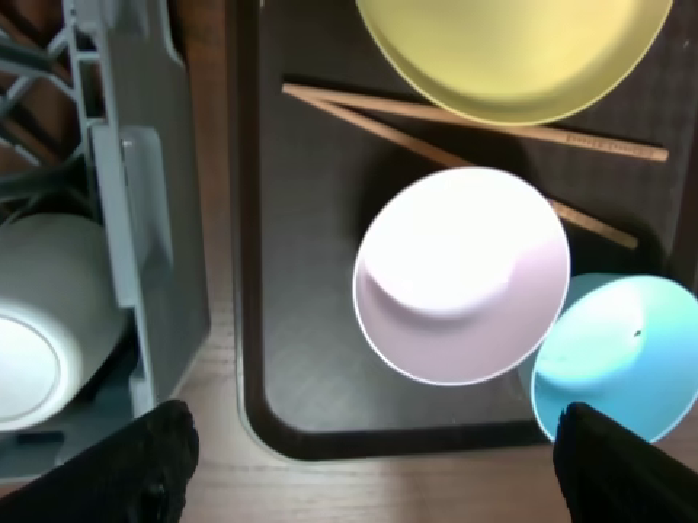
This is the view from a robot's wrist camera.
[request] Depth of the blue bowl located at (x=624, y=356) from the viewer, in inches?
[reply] Roughly 12.7 inches from the viewpoint.
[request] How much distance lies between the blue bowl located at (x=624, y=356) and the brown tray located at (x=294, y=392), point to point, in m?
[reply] I get 0.230 meters.
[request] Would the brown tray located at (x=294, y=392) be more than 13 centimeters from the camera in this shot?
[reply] yep
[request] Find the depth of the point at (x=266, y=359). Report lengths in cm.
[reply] Roughly 29.1 centimeters from the viewpoint.
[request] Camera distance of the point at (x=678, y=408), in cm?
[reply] Estimated at 28.7 centimeters.
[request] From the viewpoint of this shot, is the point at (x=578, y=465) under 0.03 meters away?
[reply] nope
